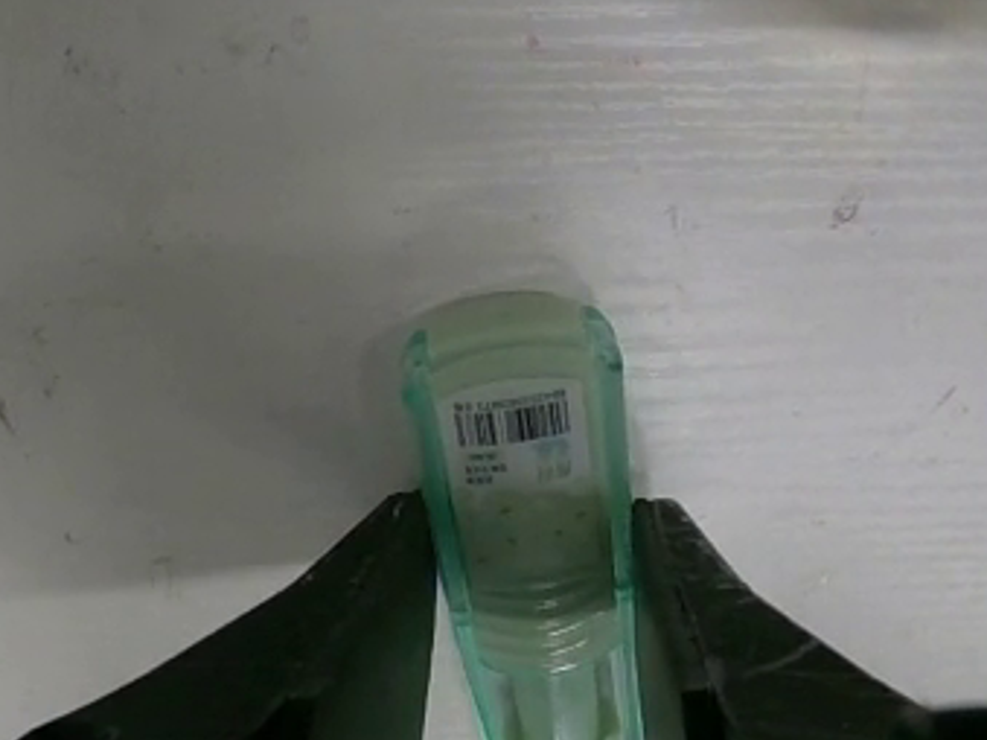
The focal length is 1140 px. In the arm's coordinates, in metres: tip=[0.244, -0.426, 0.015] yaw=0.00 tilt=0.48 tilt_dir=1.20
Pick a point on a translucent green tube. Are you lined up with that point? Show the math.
Translucent green tube: at (516, 371)
Where the gripper would land: (528, 519)
Offset right in the picture ≈ -0.002 m
Offset up in the picture ≈ 0.025 m
Picture right, in the arm's axes = (cos(yaw), sin(yaw)) = (cos(0.00), sin(0.00)) = (1.000, 0.000)
Picture up, in the arm's axes = (-sin(yaw), cos(yaw)) = (0.000, 1.000)
Move = offset right * picture right + offset up * picture up = -0.002 * (1.000, 0.000) + 0.025 * (0.000, 1.000) = (-0.002, 0.025) m
Goal = tip + move = (0.244, -0.426) + (-0.002, 0.025) = (0.242, -0.401) m
Distance to move = sqrt((-0.002)^2 + 0.025^2) = 0.025 m
Lined up (within 0.02 m)? 0.025 >= 0.02, so no
